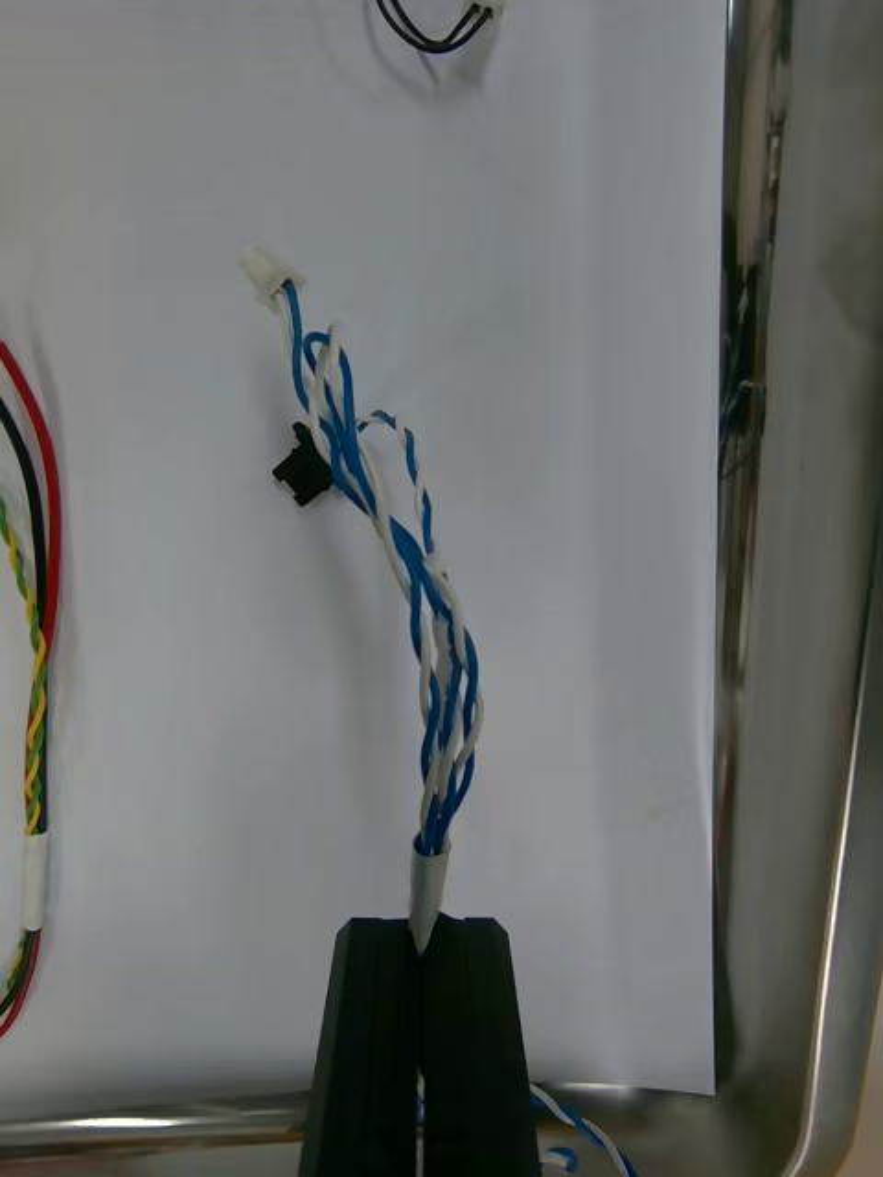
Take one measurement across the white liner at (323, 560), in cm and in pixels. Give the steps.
Actual size: about 12.4 cm
Edges: (65, 560), (714, 560)
Apparent size = 714 - 65 = 649 px
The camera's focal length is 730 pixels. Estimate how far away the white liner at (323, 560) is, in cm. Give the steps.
Distance from the camera = focal length * actual size / apparent size = 730 * 12.4 / 649 = 13.9 cm
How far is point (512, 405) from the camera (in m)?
0.131
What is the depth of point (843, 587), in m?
0.117
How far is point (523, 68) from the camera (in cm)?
11.6
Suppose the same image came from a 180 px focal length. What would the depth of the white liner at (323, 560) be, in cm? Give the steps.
Distance from the camera = focal length * actual size / apparent size = 180 * 12.4 / 649 = 3.4 cm
